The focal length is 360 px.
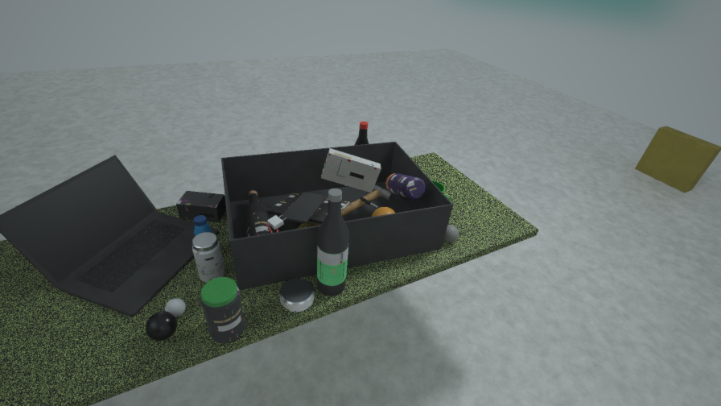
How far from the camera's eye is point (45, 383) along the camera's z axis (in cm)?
71.9

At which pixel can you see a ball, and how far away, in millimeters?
(451, 234), 1118 millimeters

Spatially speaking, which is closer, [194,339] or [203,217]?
[194,339]

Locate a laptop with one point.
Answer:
(101, 238)

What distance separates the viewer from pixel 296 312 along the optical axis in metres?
0.894

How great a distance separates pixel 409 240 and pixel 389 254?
0.242ft

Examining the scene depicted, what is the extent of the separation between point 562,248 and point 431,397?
53.64 inches

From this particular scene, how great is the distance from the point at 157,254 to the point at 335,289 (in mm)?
505

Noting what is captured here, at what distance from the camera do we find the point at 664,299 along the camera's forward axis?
1989mm

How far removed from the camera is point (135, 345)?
0.796m

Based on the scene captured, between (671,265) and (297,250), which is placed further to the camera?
(671,265)

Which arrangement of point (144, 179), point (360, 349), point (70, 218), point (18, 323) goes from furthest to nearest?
point (144, 179) > point (360, 349) > point (70, 218) > point (18, 323)

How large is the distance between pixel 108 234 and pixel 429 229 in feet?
2.946

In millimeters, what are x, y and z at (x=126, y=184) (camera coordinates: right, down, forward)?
(-691, -54, 1078)

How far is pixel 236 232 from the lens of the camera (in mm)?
1113

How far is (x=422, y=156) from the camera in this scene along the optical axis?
5.290 feet

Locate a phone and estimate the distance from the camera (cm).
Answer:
(304, 207), 104.6 cm

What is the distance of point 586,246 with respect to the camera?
2.302 metres

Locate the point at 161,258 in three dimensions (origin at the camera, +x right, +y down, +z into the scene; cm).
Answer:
(-54.1, 15.2, 99.0)

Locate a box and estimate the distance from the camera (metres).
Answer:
(201, 205), 1.113 metres

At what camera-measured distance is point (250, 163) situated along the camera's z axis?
1.178 m
